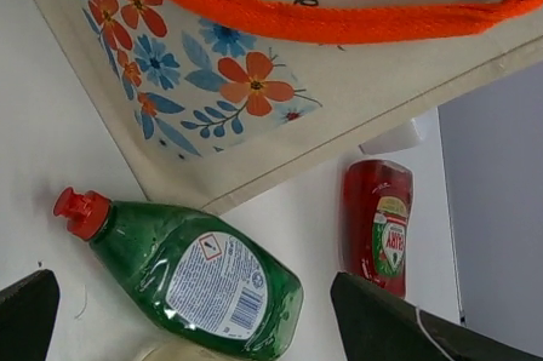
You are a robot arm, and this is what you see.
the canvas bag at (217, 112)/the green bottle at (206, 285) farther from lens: green bottle
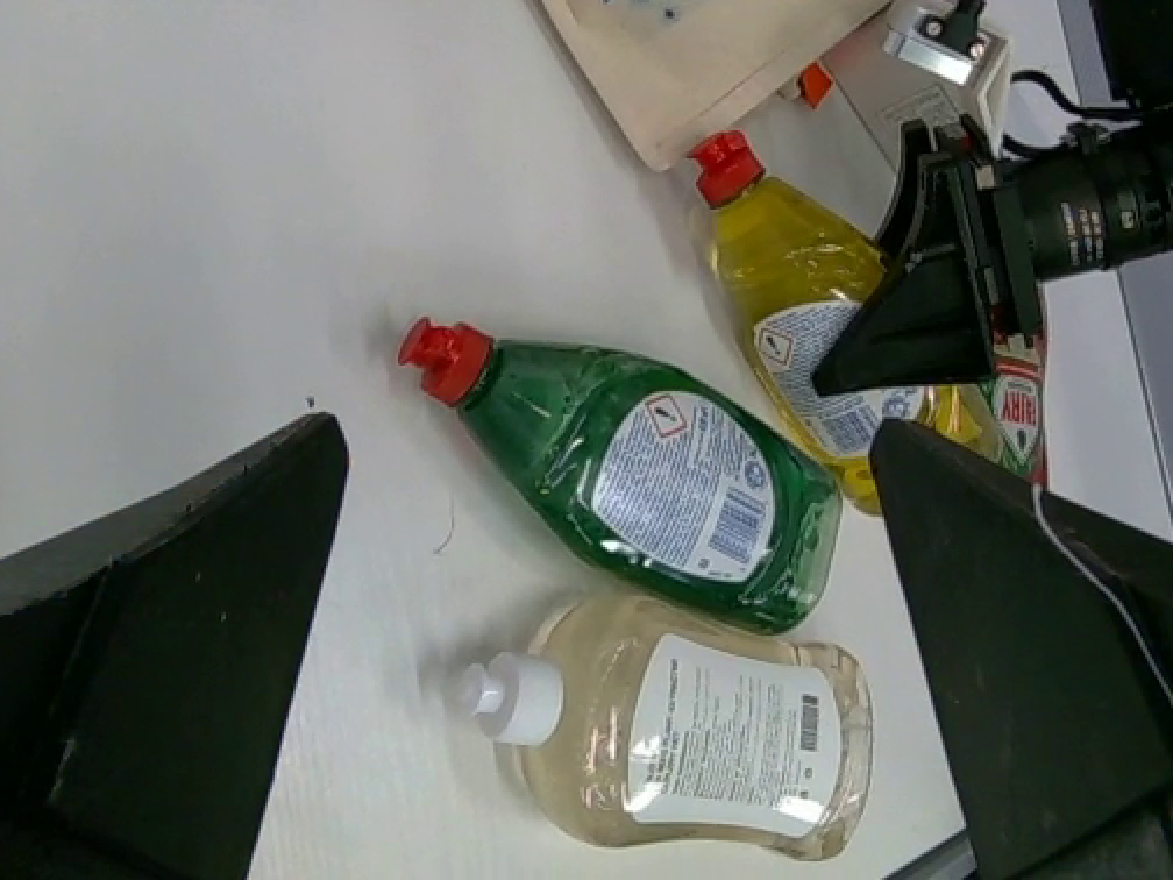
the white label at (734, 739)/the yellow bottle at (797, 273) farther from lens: yellow bottle
